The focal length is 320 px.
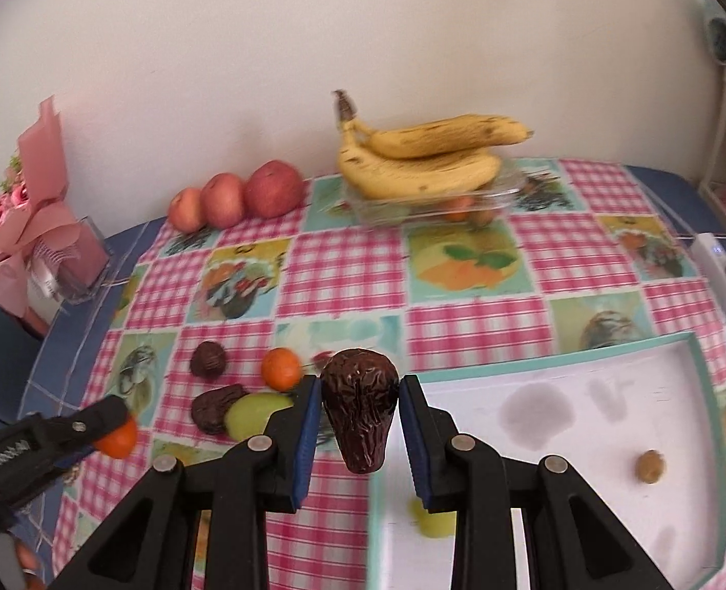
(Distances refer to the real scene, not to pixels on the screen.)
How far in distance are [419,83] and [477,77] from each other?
0.244ft

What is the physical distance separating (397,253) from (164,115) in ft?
1.317

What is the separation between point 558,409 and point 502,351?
6.3 centimetres

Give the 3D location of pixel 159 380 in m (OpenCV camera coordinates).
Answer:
(-0.208, 0.087, 0.265)

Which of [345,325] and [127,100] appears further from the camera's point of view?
[127,100]

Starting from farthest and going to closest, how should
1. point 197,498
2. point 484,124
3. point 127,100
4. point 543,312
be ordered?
point 127,100
point 484,124
point 543,312
point 197,498

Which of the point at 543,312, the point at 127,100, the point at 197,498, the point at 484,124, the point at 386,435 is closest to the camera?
the point at 197,498

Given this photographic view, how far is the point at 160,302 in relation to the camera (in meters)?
0.331

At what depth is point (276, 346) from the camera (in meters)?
0.263

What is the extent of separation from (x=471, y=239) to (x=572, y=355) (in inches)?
6.00

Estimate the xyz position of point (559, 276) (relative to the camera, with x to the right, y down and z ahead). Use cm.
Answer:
(17.6, -1.8, 24.2)

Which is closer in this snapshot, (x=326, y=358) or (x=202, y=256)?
(x=326, y=358)

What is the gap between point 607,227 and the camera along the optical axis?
27.3 centimetres

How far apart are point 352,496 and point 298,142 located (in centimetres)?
41.1

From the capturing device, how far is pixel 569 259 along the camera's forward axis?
24.9 centimetres

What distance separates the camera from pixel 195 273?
344 mm

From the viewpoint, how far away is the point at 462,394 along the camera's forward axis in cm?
20.7

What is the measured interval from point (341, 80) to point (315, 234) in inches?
7.88

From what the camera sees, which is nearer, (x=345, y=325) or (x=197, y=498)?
(x=197, y=498)

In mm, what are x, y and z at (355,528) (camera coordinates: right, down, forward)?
(-4, 153, 164)

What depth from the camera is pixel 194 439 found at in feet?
0.727

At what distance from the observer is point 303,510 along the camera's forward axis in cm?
17.7

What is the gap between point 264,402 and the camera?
0.202m
